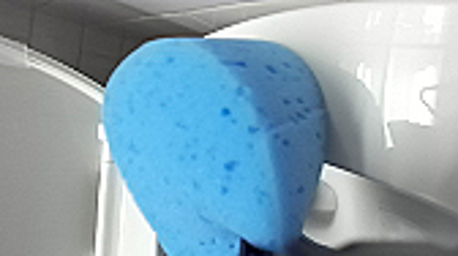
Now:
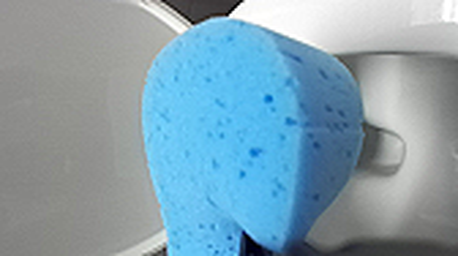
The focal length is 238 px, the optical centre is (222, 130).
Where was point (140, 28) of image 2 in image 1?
[32, 86]
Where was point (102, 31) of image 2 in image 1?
out of view
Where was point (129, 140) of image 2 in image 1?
[23, 221]
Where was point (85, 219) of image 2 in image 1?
out of view
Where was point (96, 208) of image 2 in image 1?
out of view
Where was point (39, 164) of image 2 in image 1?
out of view
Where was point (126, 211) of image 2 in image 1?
out of view
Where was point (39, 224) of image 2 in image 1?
out of view
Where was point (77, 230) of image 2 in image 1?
out of view
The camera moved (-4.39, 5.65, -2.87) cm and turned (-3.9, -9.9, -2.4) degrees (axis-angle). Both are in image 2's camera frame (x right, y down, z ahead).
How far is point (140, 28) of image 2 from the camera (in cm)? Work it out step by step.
In image 1: (32, 86)
Lens distortion: small
Without the rotation = (32, 86) rotated by (3.9, 9.9, 2.4) degrees = (92, 68)
Shift in x = 92 − 140 = -48 px
Pixels from centre = 92 − 222 = -130 px
Depth = (focal length × move right − pixels from centre × move ahead) / shift = (238 × (-4.39) − (-130) × (-2.87)) / (-48) = (-1044.82 − 373.1) / (-48) = -1417.92 / (-48) = 29.5 cm
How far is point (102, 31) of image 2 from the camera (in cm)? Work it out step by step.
In image 1: out of view, so can't triangulate
Depth by eye ≈ 27.8 cm
